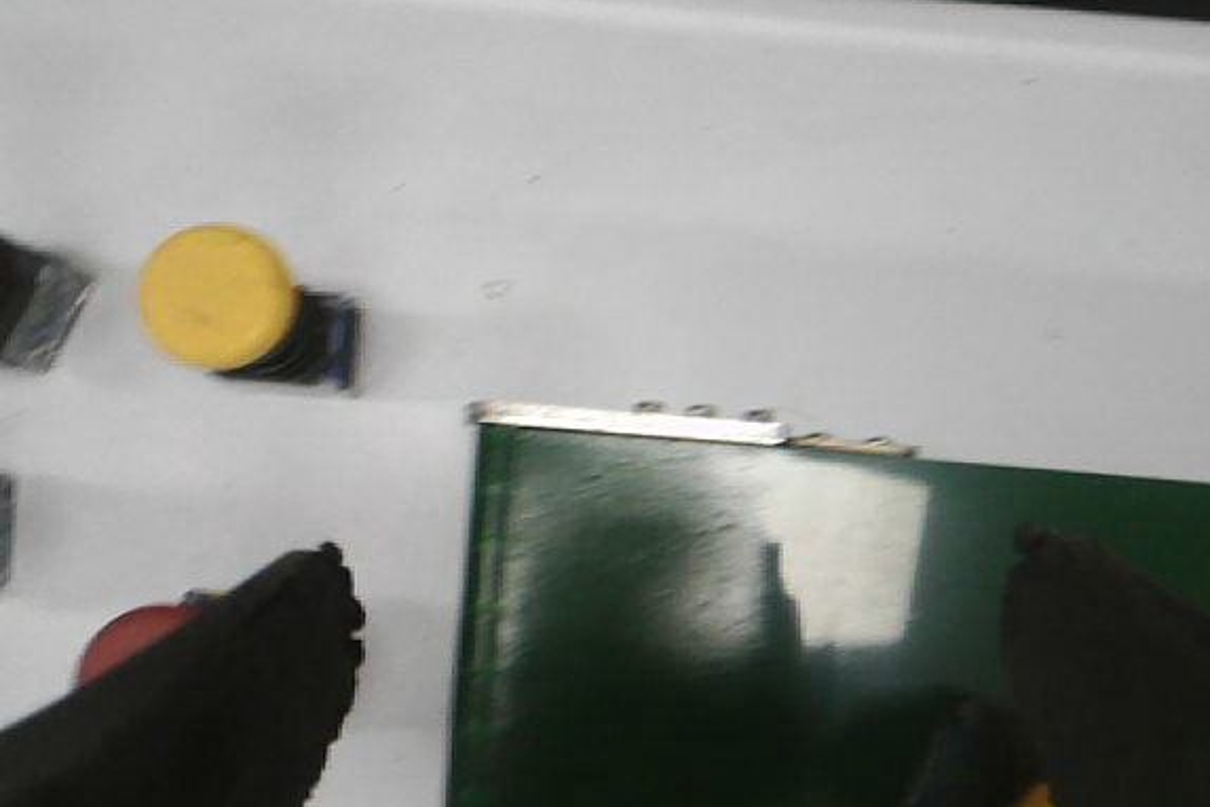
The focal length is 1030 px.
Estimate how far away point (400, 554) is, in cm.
31.5
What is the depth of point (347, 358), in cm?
31.3
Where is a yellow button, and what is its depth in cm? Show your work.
Location: (218, 288)
Endpoints: (163, 244), (269, 350)
Apparent size = √((269 - 163)² + (350 - 244)²) = 150 px
Real size ≈ 3.7 cm
Distance = focal length × real size / apparent size = 1030 × 3.7 / 150 = 25.4 cm
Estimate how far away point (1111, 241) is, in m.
0.344
